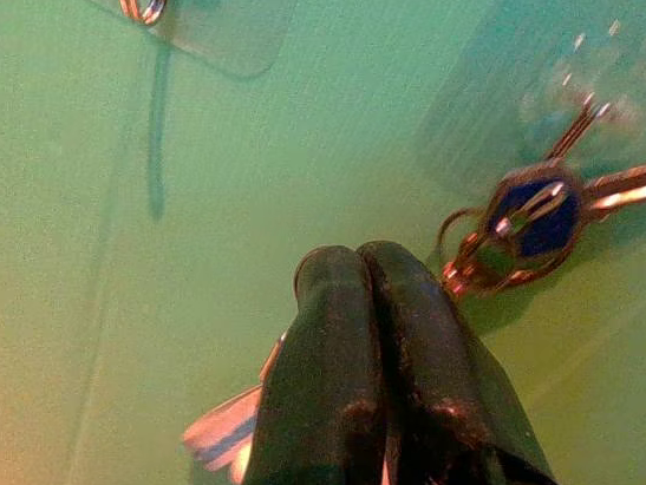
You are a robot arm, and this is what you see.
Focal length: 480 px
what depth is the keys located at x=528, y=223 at The keys located at x=528, y=223 sits about 0.103 m away.
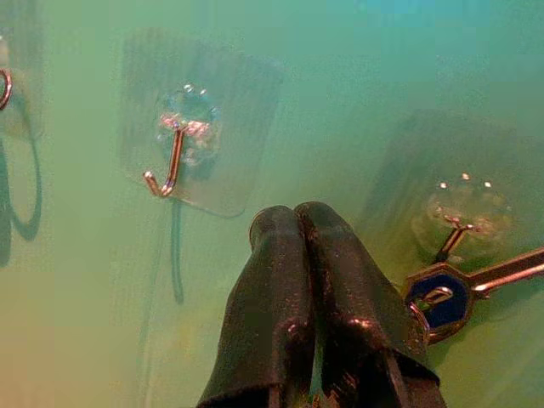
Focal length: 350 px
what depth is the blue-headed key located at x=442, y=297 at The blue-headed key located at x=442, y=297 sits about 0.105 m away.
